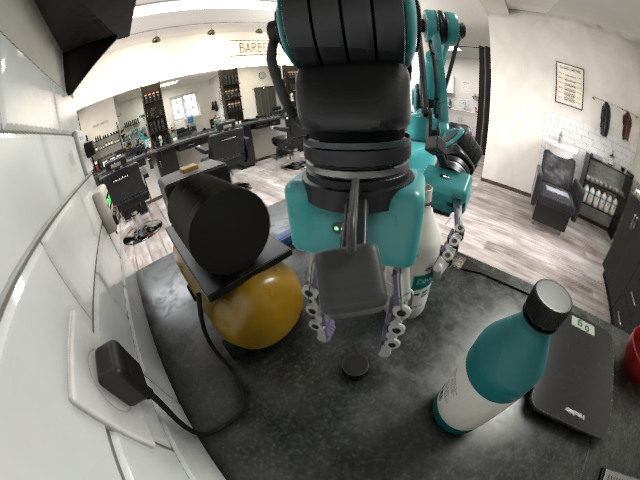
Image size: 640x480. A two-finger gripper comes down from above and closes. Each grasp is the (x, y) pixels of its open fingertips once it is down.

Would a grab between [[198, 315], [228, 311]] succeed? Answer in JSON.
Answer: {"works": false, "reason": "off_balance"}

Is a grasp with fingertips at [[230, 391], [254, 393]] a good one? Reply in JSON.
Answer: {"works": true}

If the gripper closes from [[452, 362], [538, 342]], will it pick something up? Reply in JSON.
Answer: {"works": false, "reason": "finger_hits_object"}

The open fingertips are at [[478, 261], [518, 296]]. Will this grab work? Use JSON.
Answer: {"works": false, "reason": "misses"}

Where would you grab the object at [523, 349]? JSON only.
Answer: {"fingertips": [[505, 291], [556, 369]]}

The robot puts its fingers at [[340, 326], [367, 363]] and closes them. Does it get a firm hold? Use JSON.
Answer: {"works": false, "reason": "finger_hits_object"}

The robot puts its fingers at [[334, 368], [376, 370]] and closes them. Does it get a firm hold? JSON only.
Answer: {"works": true}

